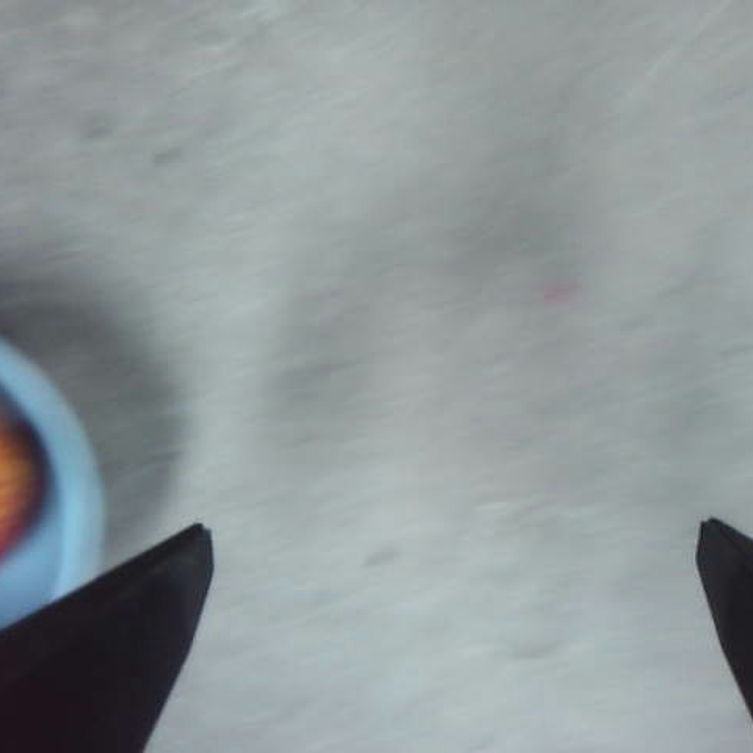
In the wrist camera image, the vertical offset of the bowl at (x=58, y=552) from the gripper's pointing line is 2.3 in down.
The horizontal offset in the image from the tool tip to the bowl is 4.8 in to the left.
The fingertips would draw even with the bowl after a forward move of 3.1 in.
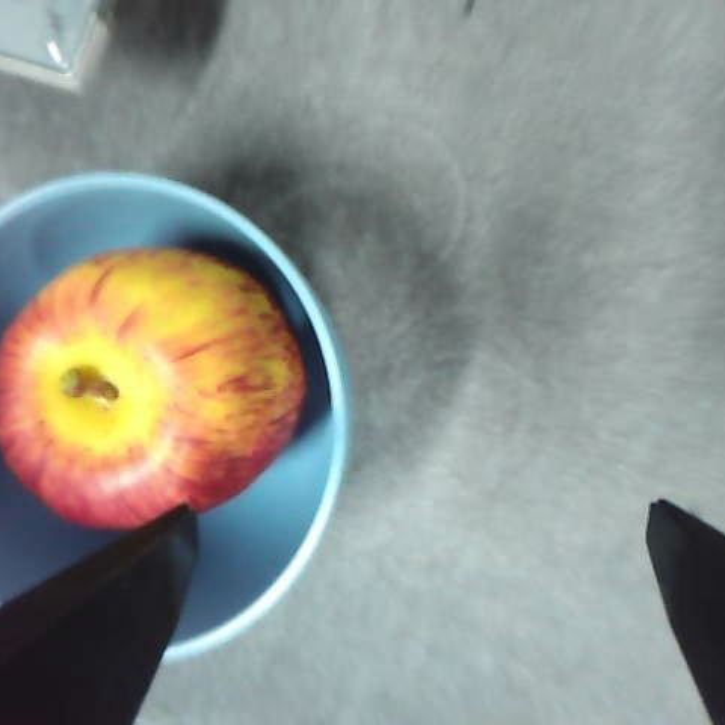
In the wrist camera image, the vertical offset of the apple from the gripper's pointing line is 0.5 in up.
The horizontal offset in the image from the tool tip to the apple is 2.5 in to the left.
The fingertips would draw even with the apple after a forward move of 1.6 in.
